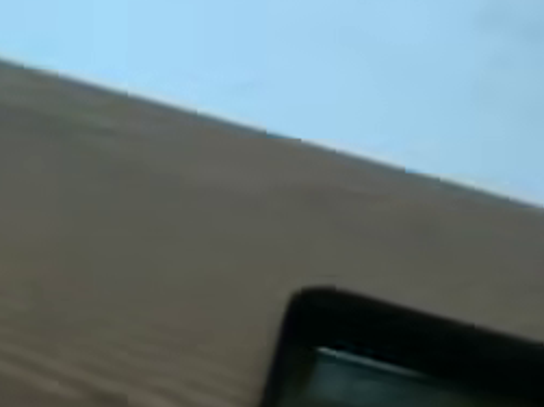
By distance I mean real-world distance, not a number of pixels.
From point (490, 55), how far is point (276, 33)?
0.17m

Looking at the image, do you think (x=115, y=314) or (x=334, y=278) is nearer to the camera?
(x=115, y=314)

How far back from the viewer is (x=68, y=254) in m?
0.41

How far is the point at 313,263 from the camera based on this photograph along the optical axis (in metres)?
0.45

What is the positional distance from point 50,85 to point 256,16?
0.18 meters

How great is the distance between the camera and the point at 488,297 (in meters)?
0.46

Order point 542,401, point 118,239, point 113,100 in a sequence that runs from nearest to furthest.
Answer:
1. point 542,401
2. point 118,239
3. point 113,100

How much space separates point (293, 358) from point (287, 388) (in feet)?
0.06

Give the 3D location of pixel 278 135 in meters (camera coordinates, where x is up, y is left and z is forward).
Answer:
(0.058, -0.007, 0.616)

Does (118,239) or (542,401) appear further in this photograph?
(118,239)

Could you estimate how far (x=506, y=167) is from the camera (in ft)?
1.95

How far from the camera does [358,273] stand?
1.477ft

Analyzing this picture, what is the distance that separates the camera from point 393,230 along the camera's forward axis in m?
0.51

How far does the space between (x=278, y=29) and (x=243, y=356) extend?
310mm

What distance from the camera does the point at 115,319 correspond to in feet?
1.20

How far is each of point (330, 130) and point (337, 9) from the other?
0.10 m

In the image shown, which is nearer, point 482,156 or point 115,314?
point 115,314

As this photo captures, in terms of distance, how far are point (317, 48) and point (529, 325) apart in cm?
27.9

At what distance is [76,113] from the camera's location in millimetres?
569

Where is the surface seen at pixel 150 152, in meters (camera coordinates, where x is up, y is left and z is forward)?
(0.037, 0.088, 0.536)

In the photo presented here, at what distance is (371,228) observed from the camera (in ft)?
1.66

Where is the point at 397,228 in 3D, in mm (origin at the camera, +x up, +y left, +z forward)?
(-19, -94, 515)

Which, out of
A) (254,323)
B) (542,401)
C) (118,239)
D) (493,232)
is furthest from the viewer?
(493,232)
